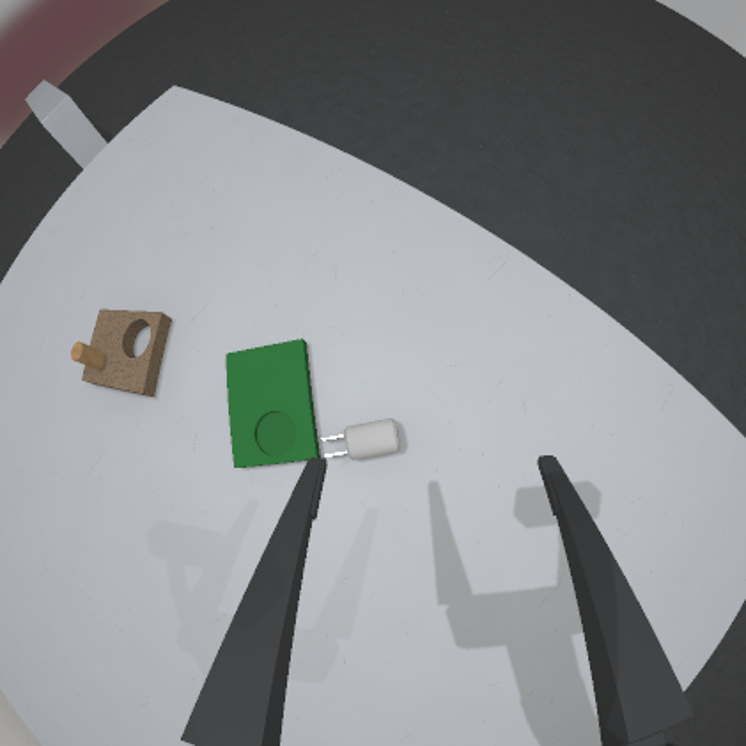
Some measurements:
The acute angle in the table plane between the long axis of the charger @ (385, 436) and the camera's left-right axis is 10 degrees.
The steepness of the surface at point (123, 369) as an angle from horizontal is 0 degrees.
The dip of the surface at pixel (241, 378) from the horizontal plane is 0 degrees.
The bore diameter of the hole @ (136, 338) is 4.0 cm.
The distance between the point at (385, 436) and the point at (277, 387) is 9.6 cm.
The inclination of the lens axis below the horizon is 76 degrees.
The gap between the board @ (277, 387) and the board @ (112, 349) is 8.0 cm.
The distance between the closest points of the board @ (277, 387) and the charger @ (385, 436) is 0.6 cm.
